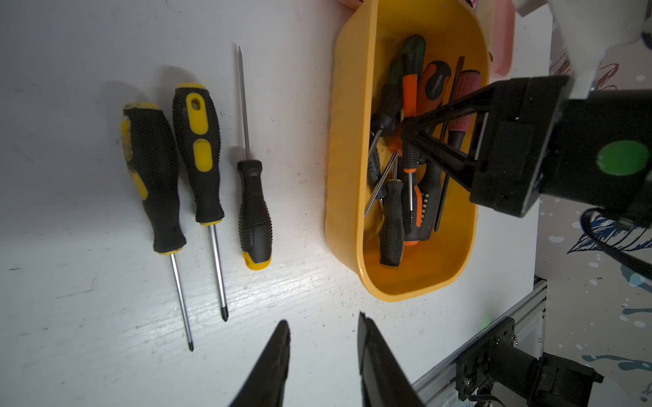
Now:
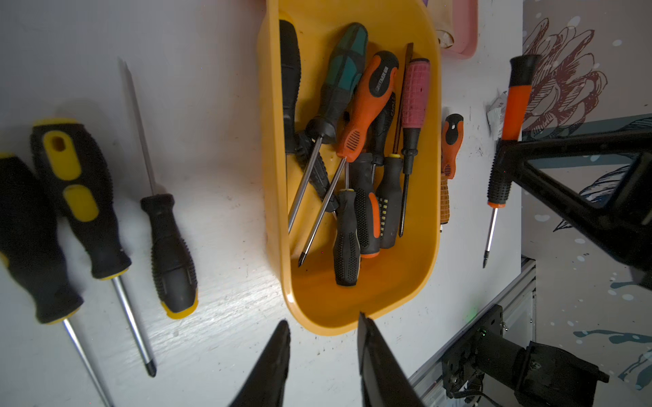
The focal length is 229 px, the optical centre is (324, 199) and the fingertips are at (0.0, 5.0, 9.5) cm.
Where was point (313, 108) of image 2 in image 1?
[375, 104]
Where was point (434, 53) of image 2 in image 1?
[485, 66]
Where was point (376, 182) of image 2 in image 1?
[418, 178]
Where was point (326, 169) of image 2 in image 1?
[379, 159]
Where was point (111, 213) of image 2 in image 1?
[217, 169]
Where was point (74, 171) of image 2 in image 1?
[204, 127]
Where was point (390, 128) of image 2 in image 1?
[435, 130]
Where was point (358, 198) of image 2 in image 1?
[405, 189]
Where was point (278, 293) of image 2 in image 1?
[327, 266]
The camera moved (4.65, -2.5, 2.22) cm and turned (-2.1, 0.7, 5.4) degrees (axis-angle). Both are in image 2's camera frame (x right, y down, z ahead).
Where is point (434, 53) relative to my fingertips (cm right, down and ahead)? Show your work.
Same point in image 1: (485, 66)
Lens distortion: small
Without the rotation = (485, 66) rotated by (2.1, -0.7, -5.4) degrees = (471, 41)
Disparity in x = 471 - 434 = 37 px
Pixels from centre = 471 - 324 = 147 px
Depth = (focal length * move right - pixels from centre * move ahead) / disparity = (229 * 4.65 - 147 * 2.22) / 37 = (1064.85 - 326.34) / 37 = 738.51 / 37 = 20.0 cm
Right of the camera ≈ 9.7 cm
Down from the camera ≈ -12.0 cm
From the fingertips = (right, down, depth) - fingertips = (9.7, -12.0, 20.0) - (0.0, 5.0, 9.5) = (9.7, -17.0, 10.5) cm
Between the fingers? no
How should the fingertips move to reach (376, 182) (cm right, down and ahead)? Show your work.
Same point in image 1: (418, 178)
Lens distortion: small
Without the rotation = (418, 178) rotated by (2.1, -0.7, -5.4) degrees = (412, 161)
Disparity in x = 412 - 376 = 36 px
Pixels from centre = 412 - 324 = 88 px
Depth = (focal length * move right - pixels from centre * move ahead) / disparity = (229 * 4.65 - 88 * 2.22) / 36 = (1064.85 - 195.36) / 36 = 869.49 / 36 = 24.2 cm
Right of the camera ≈ 5.5 cm
Down from the camera ≈ -1.6 cm
From the fingertips = (right, down, depth) - fingertips = (5.5, -1.6, 24.2) - (0.0, 5.0, 9.5) = (5.5, -6.6, 14.7) cm
Between the fingers? no
